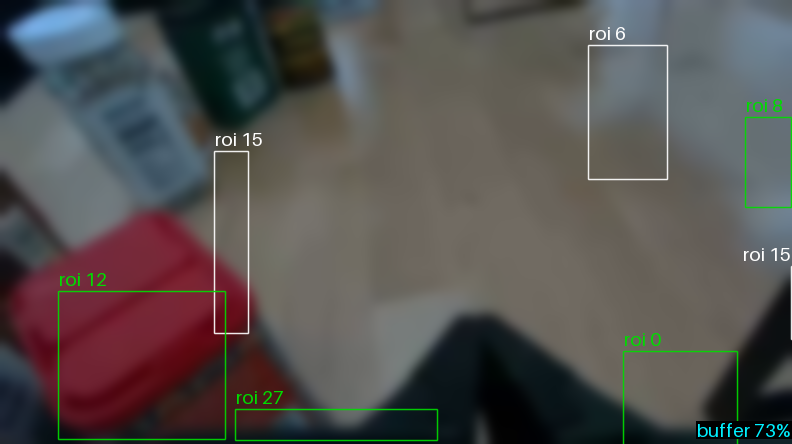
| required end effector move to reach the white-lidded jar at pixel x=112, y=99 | 17 centimetres to the left, 5 centimetres up and 14 centimetres forward. |
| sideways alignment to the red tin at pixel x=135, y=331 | 8 centimetres to the left. |
